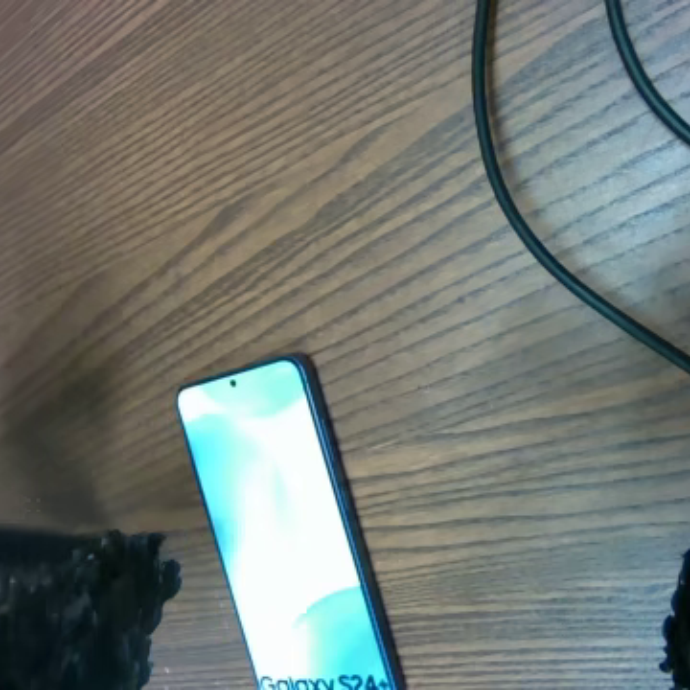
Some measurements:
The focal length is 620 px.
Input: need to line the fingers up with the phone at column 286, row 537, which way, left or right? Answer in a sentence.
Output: From the hand's current position, the phone at column 286, row 537 is to the left.
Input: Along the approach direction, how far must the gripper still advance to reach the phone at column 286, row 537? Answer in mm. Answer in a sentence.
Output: Projected onto the approach axis, the distance from the fingertips to the phone at column 286, row 537 comes to 139 mm.
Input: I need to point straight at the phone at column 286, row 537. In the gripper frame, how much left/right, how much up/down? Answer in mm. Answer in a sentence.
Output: The sideways and vertical offset from the gripper's axis to the phone at column 286, row 537 is 61 mm left and 119 mm down.
